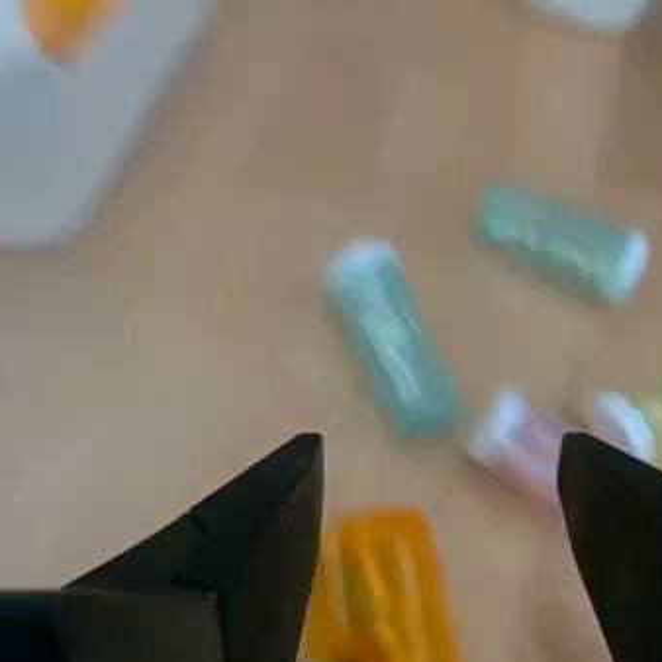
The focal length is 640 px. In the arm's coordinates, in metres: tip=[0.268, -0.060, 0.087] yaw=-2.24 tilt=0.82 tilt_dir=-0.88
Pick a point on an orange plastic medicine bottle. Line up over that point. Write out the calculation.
Orange plastic medicine bottle: at (378, 608)
Going straight down, the gripper lands at: (357, 542)
Error right in the picture ≈ 0.006 m
Error up in the picture ≈ -0.017 m
Picture right, in the arm's axes = (cos(yaw), sin(yaw)) = (cos(-2.24), sin(-2.24)) = (-0.620, -0.784)
Picture up, in the arm's axes = (-sin(yaw), cos(yaw)) = (0.784, -0.620)
Move = error right × picture right + error up × picture up = 0.006 × (-0.620, -0.784) + (-0.017) × (0.784, -0.620) = (-0.017, 0.006) m
New position = tip + move = (0.268, -0.060) + (-0.017, 0.006) = (0.251, -0.054) m
Distance to move = √((-0.017)² + 0.006²) = 0.018 m
Lined up before moving (within 0.02 m)? 0.018 < 0.02, so yes
